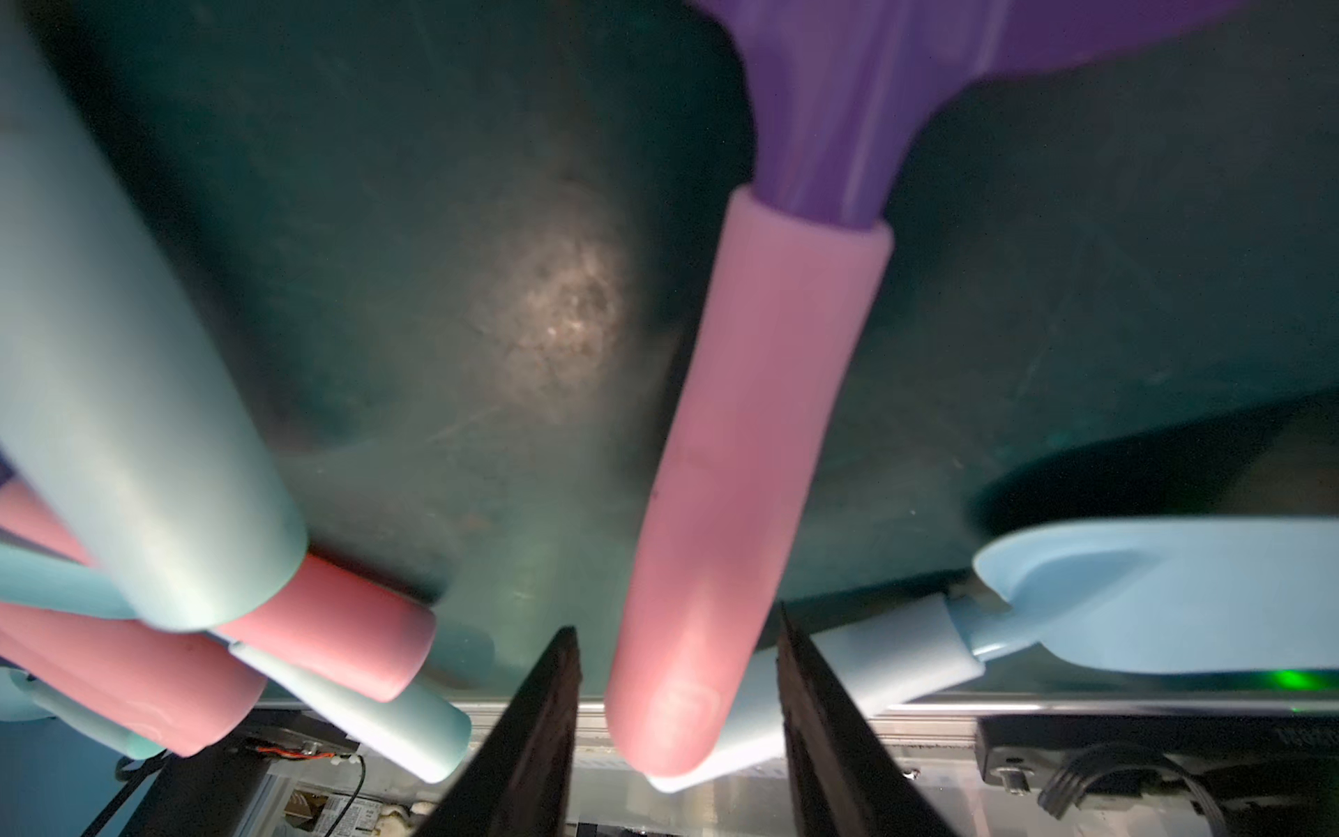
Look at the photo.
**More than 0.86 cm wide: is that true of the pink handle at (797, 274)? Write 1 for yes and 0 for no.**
1

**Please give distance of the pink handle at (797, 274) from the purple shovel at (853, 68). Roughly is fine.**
2 cm

